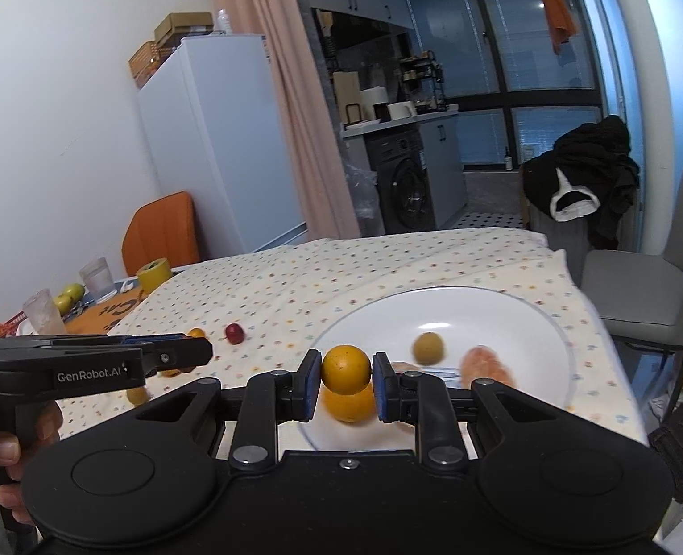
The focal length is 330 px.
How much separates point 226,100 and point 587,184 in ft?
4.15

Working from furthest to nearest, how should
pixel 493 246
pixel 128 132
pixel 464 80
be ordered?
1. pixel 464 80
2. pixel 128 132
3. pixel 493 246

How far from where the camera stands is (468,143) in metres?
2.55

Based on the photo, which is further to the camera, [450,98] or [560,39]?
[450,98]

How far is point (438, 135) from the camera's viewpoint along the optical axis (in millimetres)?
2211

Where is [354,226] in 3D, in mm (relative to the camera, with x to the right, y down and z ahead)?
(58, -229, 1488)

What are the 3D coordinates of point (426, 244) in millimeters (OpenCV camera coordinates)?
(135, -53, 519)

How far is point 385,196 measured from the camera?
1769 mm

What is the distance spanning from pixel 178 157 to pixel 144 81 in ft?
1.51

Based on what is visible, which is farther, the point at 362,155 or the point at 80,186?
the point at 362,155

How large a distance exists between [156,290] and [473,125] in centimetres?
269.1

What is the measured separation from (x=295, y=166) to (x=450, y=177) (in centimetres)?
153.4

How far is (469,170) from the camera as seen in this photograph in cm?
259.0

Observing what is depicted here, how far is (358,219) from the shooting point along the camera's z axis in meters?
1.64

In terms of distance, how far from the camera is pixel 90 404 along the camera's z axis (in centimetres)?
32.4

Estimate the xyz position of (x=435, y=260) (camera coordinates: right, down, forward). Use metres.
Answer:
(0.129, -0.023, 0.449)

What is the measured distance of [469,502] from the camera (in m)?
0.04

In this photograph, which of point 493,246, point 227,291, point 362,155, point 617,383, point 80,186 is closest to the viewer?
point 617,383

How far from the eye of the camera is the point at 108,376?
12.0 centimetres

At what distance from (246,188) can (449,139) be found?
72.06 inches

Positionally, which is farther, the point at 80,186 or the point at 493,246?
the point at 80,186

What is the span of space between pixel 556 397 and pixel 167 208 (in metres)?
1.41

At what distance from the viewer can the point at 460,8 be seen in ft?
6.40
